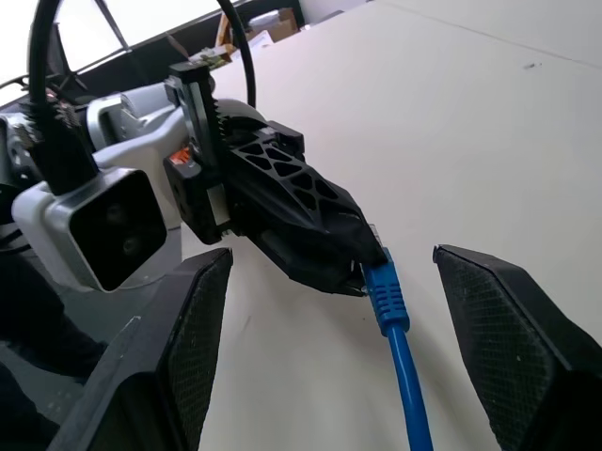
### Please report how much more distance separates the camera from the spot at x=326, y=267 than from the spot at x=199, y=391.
6.0 cm

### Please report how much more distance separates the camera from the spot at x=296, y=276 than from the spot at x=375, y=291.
2.5 cm

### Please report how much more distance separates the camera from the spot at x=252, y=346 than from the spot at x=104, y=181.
7.6 cm

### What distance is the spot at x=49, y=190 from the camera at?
14.7 cm

